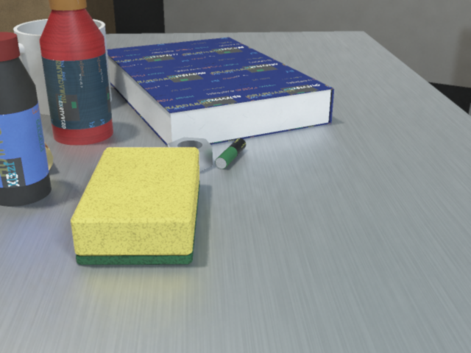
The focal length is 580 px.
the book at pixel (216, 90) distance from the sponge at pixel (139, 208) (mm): 220
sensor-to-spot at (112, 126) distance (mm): 528
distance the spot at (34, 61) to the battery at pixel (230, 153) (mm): 227
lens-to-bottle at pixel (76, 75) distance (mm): 480
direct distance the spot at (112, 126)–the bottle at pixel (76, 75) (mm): 65
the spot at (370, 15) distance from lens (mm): 3822
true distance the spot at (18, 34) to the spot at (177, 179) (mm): 284
